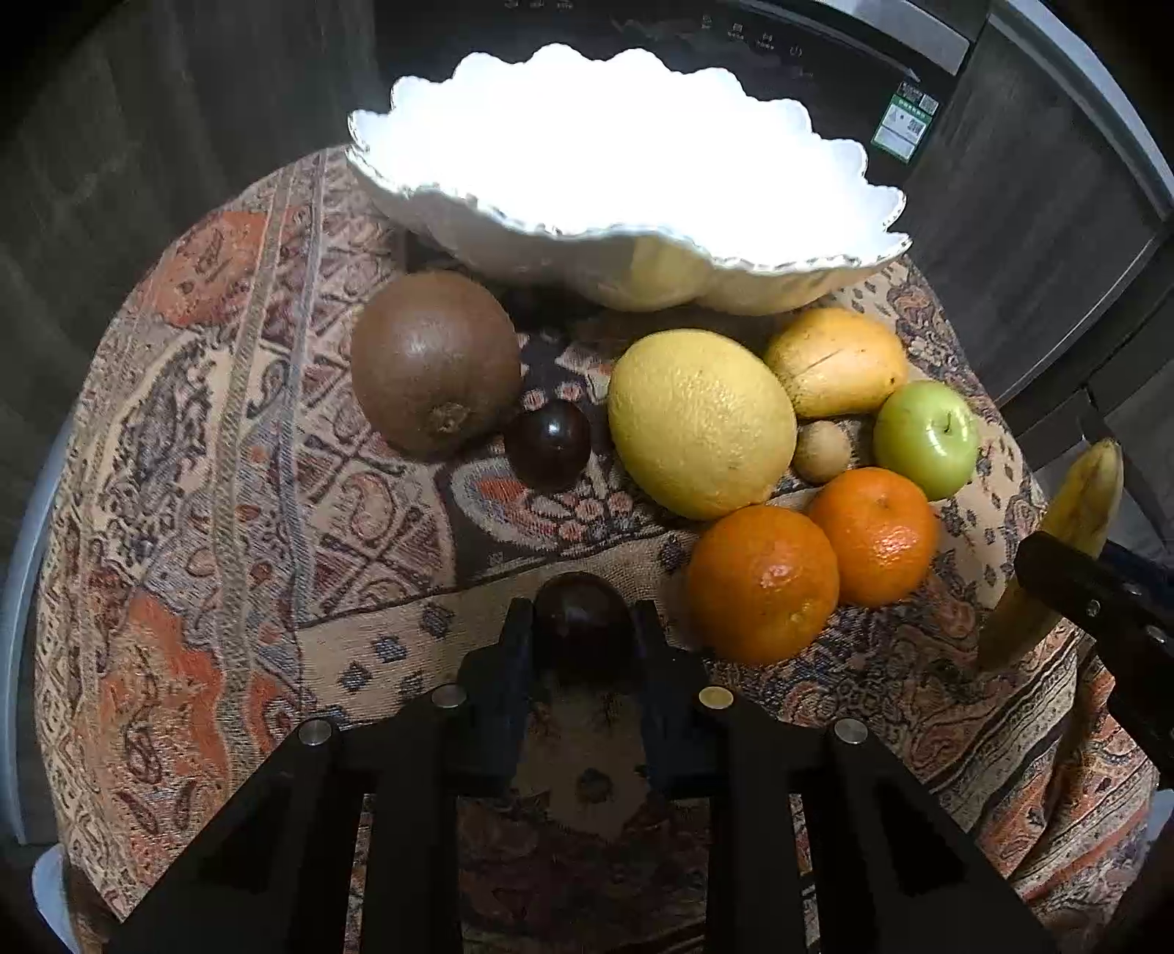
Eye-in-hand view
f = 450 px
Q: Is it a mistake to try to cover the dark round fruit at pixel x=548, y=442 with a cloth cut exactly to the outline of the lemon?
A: no
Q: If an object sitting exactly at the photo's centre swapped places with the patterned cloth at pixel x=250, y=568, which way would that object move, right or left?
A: left
